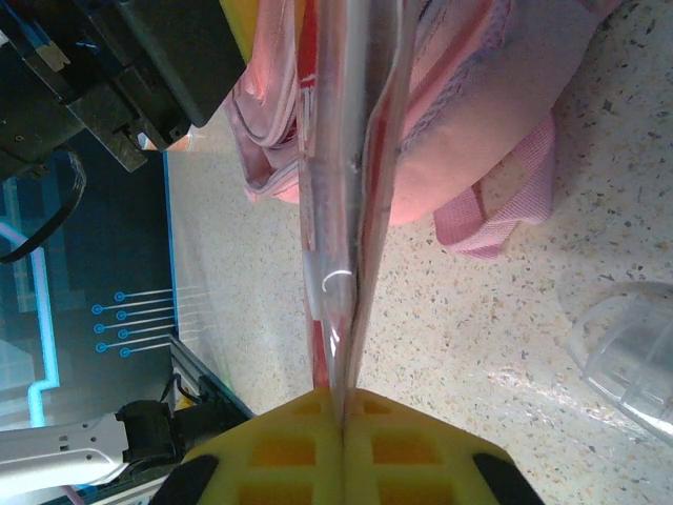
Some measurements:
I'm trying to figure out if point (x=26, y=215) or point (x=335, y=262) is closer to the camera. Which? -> Looks like point (x=335, y=262).
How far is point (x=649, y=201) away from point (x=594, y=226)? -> The distance is about 0.8 in.
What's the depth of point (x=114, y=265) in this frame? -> About 30.1 in.
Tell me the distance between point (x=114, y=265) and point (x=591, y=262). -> Just about 31.2 in.
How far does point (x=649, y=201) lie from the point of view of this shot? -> That's 6.0 in.
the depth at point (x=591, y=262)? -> Depth: 6.7 in.
